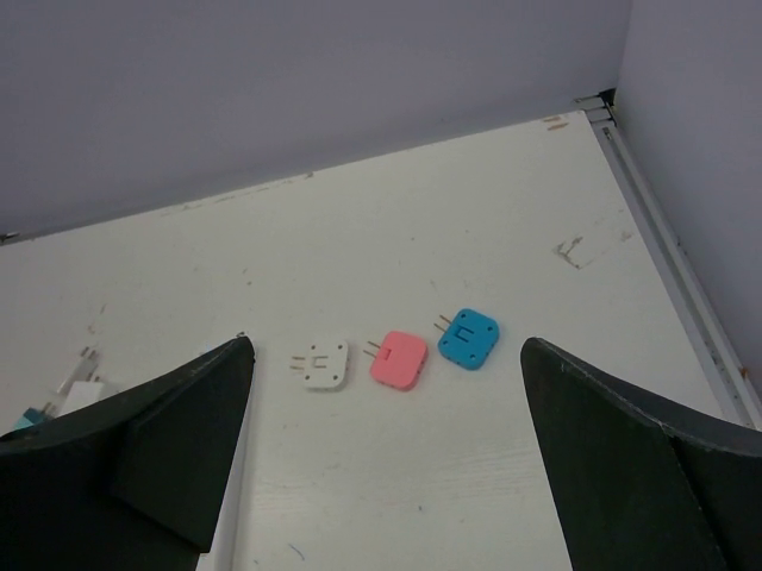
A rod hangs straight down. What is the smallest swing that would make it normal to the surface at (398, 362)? About 1°
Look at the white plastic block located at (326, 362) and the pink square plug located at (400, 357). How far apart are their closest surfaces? About 2.5cm
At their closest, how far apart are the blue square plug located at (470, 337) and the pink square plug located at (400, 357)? About 1.1cm
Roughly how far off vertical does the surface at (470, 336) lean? About 88°
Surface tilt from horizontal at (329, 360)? About 0°
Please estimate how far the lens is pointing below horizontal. About 54°
